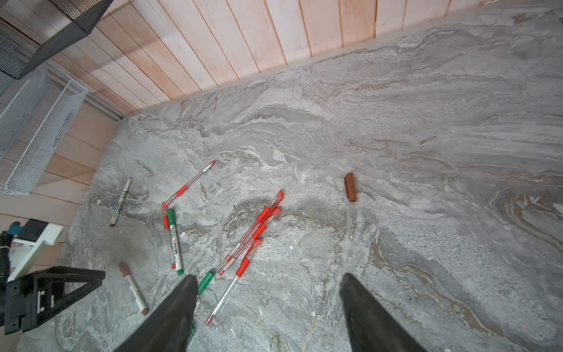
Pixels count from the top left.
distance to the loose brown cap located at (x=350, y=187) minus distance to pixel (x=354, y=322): 9in.
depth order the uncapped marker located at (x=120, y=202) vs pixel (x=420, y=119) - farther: The uncapped marker located at (x=120, y=202).
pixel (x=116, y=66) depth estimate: 23in.
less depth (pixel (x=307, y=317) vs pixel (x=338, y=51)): Pixel (x=307, y=317).
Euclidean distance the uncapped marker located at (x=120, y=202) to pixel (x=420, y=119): 28in.
